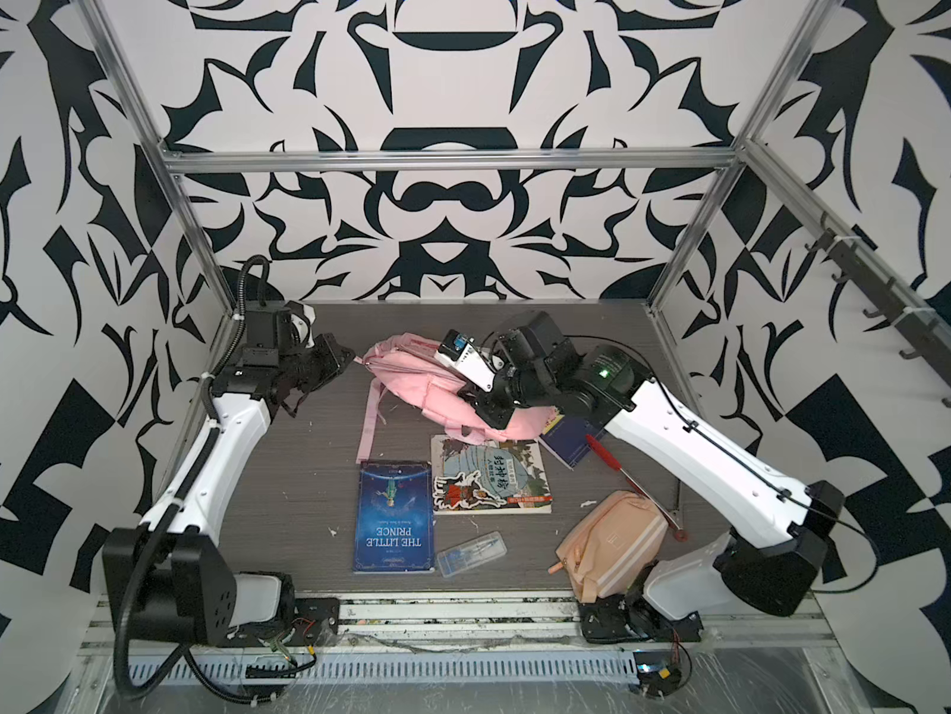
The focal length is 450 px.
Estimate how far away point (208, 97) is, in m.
0.872
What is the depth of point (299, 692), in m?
0.694
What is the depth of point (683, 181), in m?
1.030
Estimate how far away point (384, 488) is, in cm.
89.6
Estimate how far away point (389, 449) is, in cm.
96.6
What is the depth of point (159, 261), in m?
0.974
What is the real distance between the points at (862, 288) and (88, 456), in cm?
124.5
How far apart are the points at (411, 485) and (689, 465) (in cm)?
56.5
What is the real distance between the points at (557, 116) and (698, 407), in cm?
74.8
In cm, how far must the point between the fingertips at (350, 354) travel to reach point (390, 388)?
12.8
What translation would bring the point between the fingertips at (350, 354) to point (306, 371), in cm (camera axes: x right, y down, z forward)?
-4.7, 2.4, -12.9
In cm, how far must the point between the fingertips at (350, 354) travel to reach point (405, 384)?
15.0
